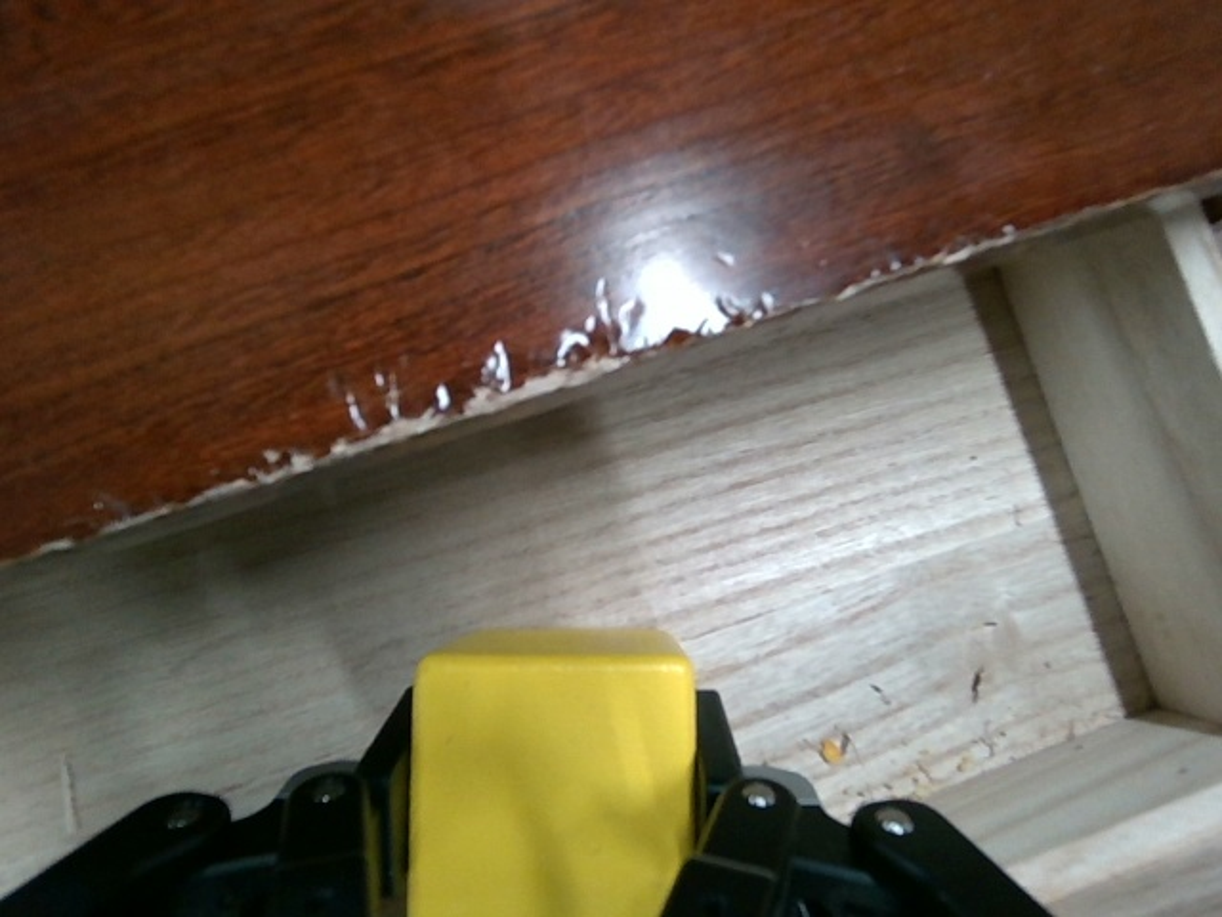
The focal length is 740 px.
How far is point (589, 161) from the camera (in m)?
0.10
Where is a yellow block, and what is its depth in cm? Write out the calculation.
Pixel: (554, 736)
Edge pixels: (411, 773), (692, 773)
Span in pixels = 692 − 411 = 281 px
Real span ≈ 4.9 cm
Depth = focal length × real span / span in pixels = 740 × 4.9 / 281 = 12.9 cm
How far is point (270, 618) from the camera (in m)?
0.18
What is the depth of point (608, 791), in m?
0.13
